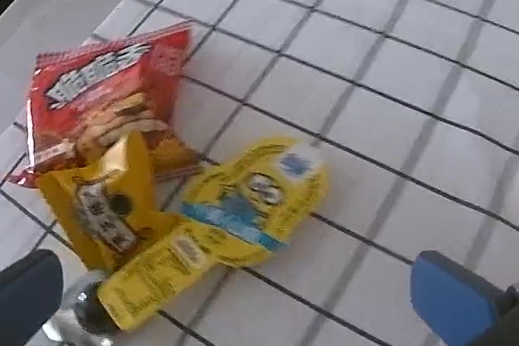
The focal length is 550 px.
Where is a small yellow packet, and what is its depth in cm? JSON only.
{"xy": [104, 202], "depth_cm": 23.8}
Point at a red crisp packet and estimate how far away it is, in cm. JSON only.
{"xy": [92, 95], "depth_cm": 28.2}
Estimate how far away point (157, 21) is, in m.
0.34
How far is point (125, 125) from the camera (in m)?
0.26
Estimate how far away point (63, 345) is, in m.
0.24
